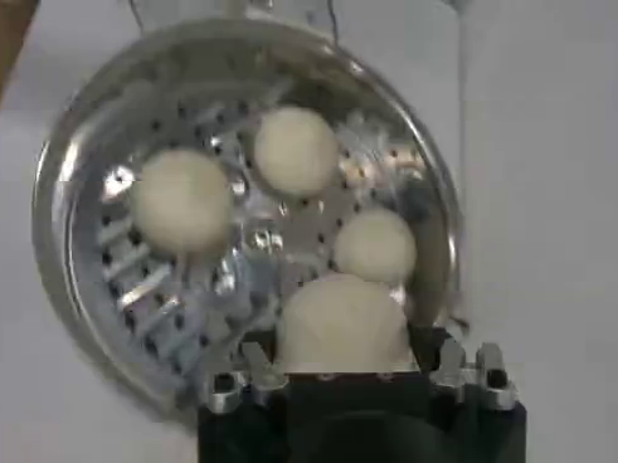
- What's the front-to-back distance from the spot at pixel 355,419 to the spot at pixel 488,57, relative to the camera?
A: 0.777 m
B: 1.642 m
C: 0.535 m
D: 1.130 m
- C
- If I'm looking through this camera, how far away is the tray located at 174,296?
A: 0.304 m
B: 0.512 m
- A
- Would the spot at pixel 340,351 be more than 0.077 m from the camera in this shot?
A: No
B: Yes
- B
- What distance separates the spot at pixel 550,157 from the camera?
A: 0.331 m
B: 0.226 m
C: 0.484 m
- C
- If you stretched a string from the tray located at 174,296 straight to the spot at pixel 488,57, how long would it be?
A: 0.302 m
B: 0.609 m
- B
- Depth to the spot at pixel 129,209, please.
A: 0.214 m
B: 0.313 m
C: 0.672 m
D: 0.459 m
- B
- how far between the spot at pixel 481,69 and the spot at pixel 129,209
A: 0.166 m
B: 0.313 m
C: 0.088 m
D: 0.591 m
- D
- How much distance separates the camera from the spot at pixel 417,59?
A: 0.370 m
B: 2.195 m
C: 1.212 m
D: 0.669 m
- D
